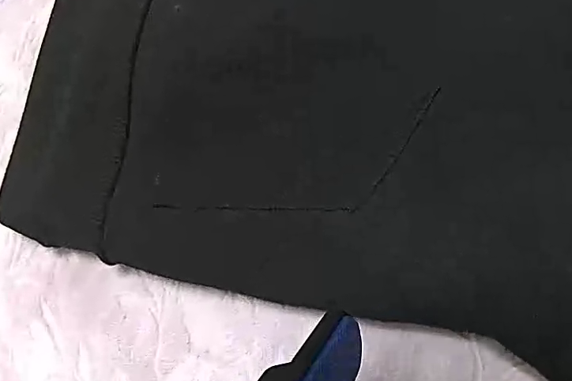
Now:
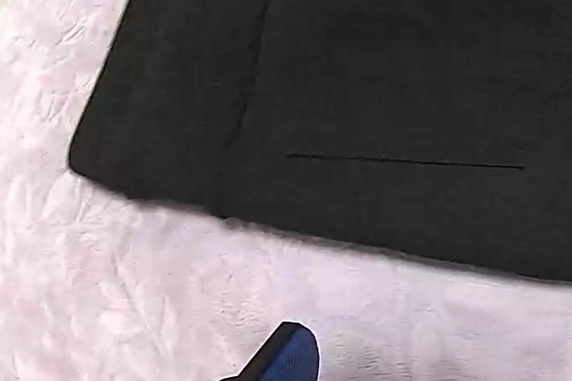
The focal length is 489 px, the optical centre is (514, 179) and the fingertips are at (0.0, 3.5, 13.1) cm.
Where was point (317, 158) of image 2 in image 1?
[178, 208]
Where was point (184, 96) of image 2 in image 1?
[76, 153]
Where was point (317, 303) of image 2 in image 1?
[191, 343]
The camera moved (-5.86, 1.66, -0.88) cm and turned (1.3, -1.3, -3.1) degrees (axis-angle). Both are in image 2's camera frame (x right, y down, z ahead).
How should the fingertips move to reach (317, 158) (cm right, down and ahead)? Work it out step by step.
In image 1: (178, 208)
Lens distortion: too large to triangulate
Depth ~ 17.8 cm
Right of the camera ~ -7.6 cm
Down from the camera ~ -0.8 cm
From the fingertips = (right, down, depth) - fingertips = (-7.6, -0.8, 17.8) - (0.0, 3.5, 13.1) = (-7.6, -4.3, 4.7) cm
Between the fingers? no
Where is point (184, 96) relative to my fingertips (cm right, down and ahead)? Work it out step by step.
In image 1: (76, 153)
Lens distortion: too large to triangulate
Depth ~ 17.8 cm
Right of the camera ~ -14.6 cm
Down from the camera ~ -3.6 cm
From the fingertips = (right, down, depth) - fingertips = (-14.6, -3.6, 17.8) - (0.0, 3.5, 13.1) = (-14.6, -7.1, 4.7) cm
Between the fingers? no
